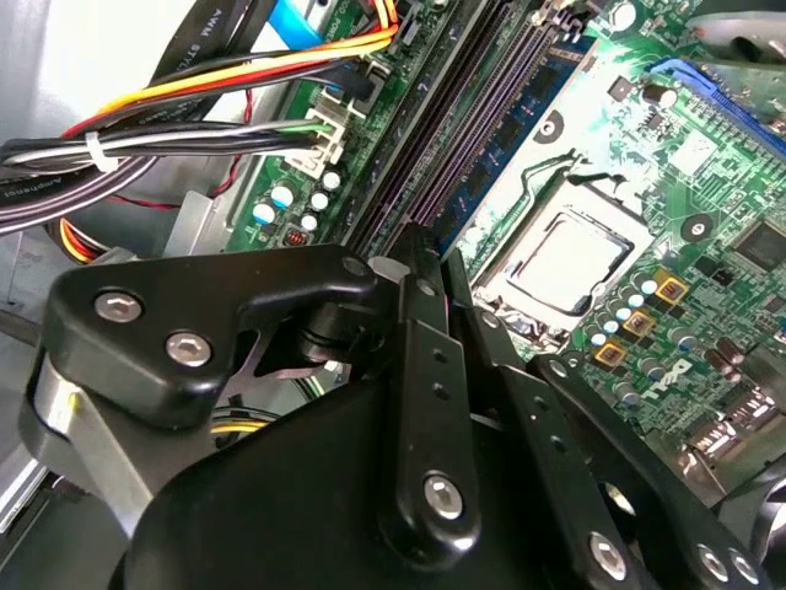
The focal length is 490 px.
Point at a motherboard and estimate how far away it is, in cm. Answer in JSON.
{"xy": [598, 162], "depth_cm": 17.3}
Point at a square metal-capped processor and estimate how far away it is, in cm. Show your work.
Position in the image: (580, 240)
Edge pixels: (524, 314), (611, 197)
Apparent span = √((611 - 524)² + (314 - 197)²) = 146 px
Real span ≈ 5.6 cm
Depth = focal length · real span / apparent span = 490 · 5.6 / 146 = 18.8 cm
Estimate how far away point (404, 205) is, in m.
0.176
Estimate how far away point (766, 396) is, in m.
0.221
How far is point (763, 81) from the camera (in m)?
0.123
